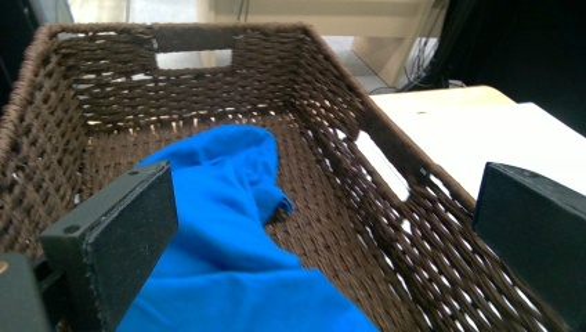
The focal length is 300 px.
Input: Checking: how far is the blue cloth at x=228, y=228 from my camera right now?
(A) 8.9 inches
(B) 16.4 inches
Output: A
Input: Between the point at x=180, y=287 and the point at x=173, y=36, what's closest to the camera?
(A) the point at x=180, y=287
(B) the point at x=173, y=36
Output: A
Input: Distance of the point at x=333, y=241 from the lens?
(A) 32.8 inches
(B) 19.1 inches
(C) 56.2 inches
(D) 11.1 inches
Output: D
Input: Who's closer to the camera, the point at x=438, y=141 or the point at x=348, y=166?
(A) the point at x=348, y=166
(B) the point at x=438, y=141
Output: A
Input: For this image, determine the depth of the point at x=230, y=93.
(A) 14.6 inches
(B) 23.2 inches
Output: A
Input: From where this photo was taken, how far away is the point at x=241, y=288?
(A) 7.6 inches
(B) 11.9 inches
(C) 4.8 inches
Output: A
